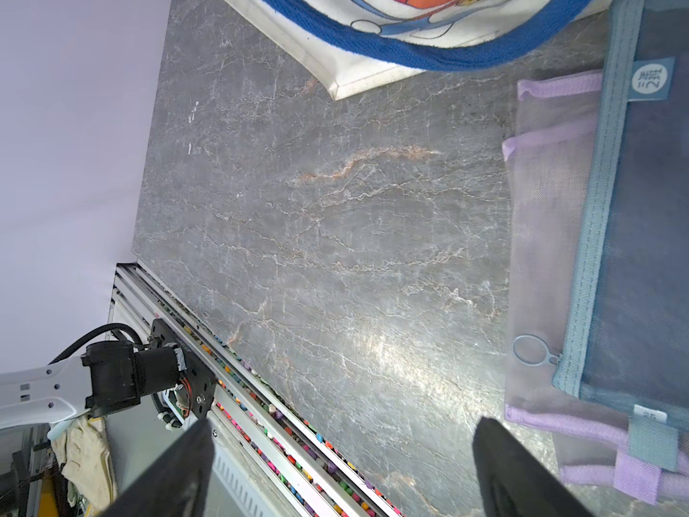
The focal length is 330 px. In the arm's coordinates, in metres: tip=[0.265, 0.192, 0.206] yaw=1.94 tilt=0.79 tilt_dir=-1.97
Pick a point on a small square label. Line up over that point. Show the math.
Small square label: at (651, 77)
Where the gripper would land: (490, 338)
Error right in the image ≈ 0.093 m
Error up in the image ≈ 0.153 m
Image right, in the arm's axes = (cos(yaw), sin(yaw)) = (cos(1.94), sin(1.94)) = (-0.361, 0.933)
Image up, in the arm's axes = (-sin(yaw), cos(yaw)) = (-0.933, -0.361)
Move = error right * image right + error up * image up = 0.093 * (-0.361, 0.933) + 0.153 * (-0.933, -0.361) = (-0.176, 0.032) m
Goal = tip + move = (0.265, 0.192) + (-0.176, 0.032) = (0.089, 0.224) m
Length of the move = sqrt((-0.176)^2 + 0.032^2) = 0.179 m
Lined up already (within 0.02 m)? 0.179 >= 0.02, so no
